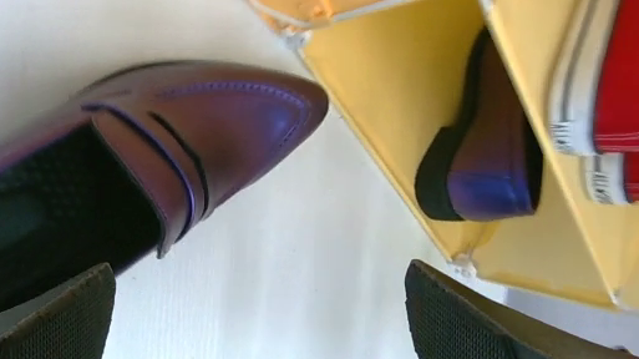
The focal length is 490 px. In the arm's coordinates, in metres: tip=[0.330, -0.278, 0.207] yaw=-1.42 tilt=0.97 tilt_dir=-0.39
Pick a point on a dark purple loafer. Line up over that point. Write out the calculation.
Dark purple loafer: pixel (108, 178)
Where the gripper would land: (95, 224)
Gap right in the picture ≈ 0.007 m
Gap up in the picture ≈ 0.025 m
Picture right, in the arm's axes = (cos(yaw), sin(yaw)) = (cos(-1.42), sin(-1.42)) = (0.150, -0.989)
Picture up, in the arm's axes = (-sin(yaw), cos(yaw)) = (0.989, 0.150)
Move = gap right × picture right + gap up × picture up = 0.007 × (0.150, -0.989) + 0.025 × (0.989, 0.150) = (0.026, -0.003) m
Goal = tip + move = (0.330, -0.278) + (0.026, -0.003) = (0.356, -0.281) m
Length of the move = √(0.026² + (-0.003)²) = 0.026 m
Lined up already (within 0.02 m)? 0.026 ≥ 0.02, so no
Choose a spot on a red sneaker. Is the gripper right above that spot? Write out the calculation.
Red sneaker: pixel (601, 87)
Where the gripper would land: (95, 224)
Gap right in the picture ≈ 0.262 m
Gap up in the picture ≈ 0.081 m
Picture right, in the arm's axes = (cos(yaw), sin(yaw)) = (cos(-1.42), sin(-1.42)) = (0.150, -0.989)
Picture up, in the arm's axes = (-sin(yaw), cos(yaw)) = (0.989, 0.150)
Move = gap right × picture right + gap up × picture up = 0.262 × (0.150, -0.989) + 0.081 × (0.989, 0.150) = (0.119, -0.247) m
Goal = tip + move = (0.330, -0.278) + (0.119, -0.247) = (0.449, -0.525) m
Length of the move = √(0.119² + (-0.247)²) = 0.274 m
Lined up (within 0.02 m)? 0.274 ≥ 0.02, so no
